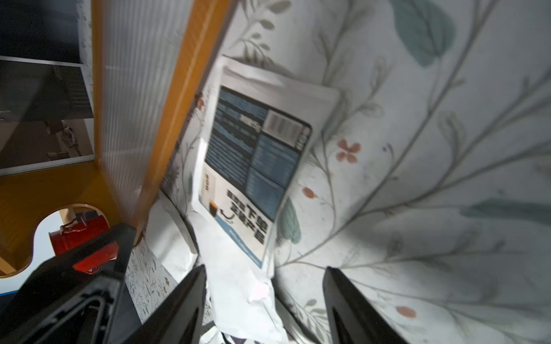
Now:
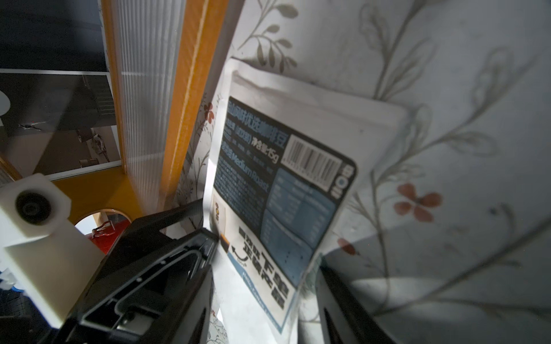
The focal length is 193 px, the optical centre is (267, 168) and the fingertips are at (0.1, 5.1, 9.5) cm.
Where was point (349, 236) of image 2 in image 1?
[310, 184]
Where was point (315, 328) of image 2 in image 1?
[287, 269]
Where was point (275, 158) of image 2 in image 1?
[258, 128]
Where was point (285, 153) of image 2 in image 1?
[265, 124]
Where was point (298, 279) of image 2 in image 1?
[274, 213]
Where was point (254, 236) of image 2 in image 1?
[240, 193]
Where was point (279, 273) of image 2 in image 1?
[261, 214]
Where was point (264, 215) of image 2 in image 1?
[249, 172]
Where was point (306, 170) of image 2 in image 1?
[279, 134]
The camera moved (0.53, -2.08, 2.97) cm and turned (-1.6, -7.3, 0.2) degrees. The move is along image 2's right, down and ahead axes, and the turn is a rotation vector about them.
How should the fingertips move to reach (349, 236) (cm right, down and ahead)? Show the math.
Match in image 1: (310, 184)
Lens distortion: small
Without the rotation = (310, 184) rotated by (1.6, 7.3, -0.2) degrees = (337, 179)
Shift in y = 179 - 236 = -57 px
Pixels from centre = 179 - 168 = 11 px
Depth = (focal length · move down - pixels from centre · move ahead) / shift = (193 · (-2.08) - 11 · 2.97) / (-57) = (-401.44 - 32.67) / (-57) = -434.11 / (-57) = 7.6 cm
Right of the camera ≈ 3.3 cm
Down from the camera ≈ 2.5 cm
Offset = (right, down, depth) - fingertips = (3.3, 2.5, 7.6) - (0.1, 5.1, 9.5) = (3.2, -2.6, -1.9) cm
Would the fingertips close on that exact spot? no
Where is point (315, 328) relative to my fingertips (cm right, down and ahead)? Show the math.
Match in image 1: (287, 269)
Lens distortion: small
Without the rotation = (287, 269) rotated by (1.6, 7.3, -0.2) degrees = (312, 264)
Shift in y = 264 - 328 = -64 px
Pixels from centre = 264 - 168 = 96 px
Depth = (focal length · move down - pixels from centre · move ahead) / shift = (193 · (-2.08) - 96 · 2.97) / (-64) = (-401.44 - 285.12) / (-64) = -686.56 / (-64) = 10.7 cm
Right of the camera ≈ 2.7 cm
Down from the camera ≈ 8.3 cm
Offset = (right, down, depth) - fingertips = (2.7, 8.3, 10.7) - (0.1, 5.1, 9.5) = (2.6, 3.2, 1.2) cm
Would the fingertips close on that exact spot? no
